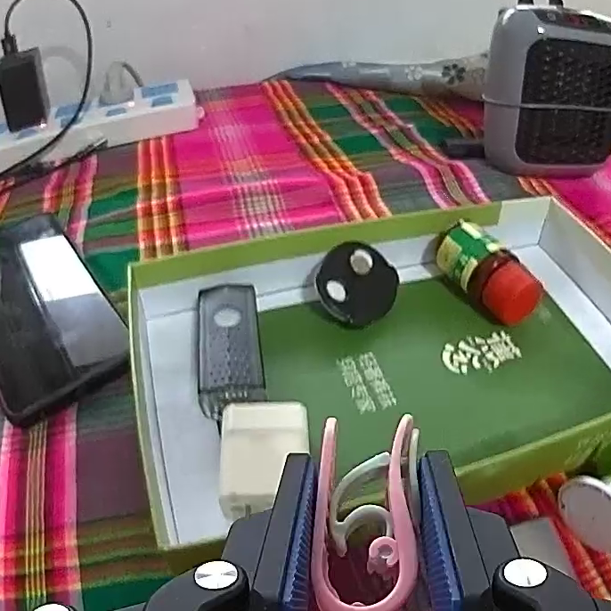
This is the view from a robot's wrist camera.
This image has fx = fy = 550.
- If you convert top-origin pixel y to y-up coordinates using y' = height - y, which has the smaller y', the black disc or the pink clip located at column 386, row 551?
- the pink clip
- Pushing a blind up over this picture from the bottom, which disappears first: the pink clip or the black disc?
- the pink clip
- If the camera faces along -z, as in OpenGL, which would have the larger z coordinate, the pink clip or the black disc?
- the pink clip
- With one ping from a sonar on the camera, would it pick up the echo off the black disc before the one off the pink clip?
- no
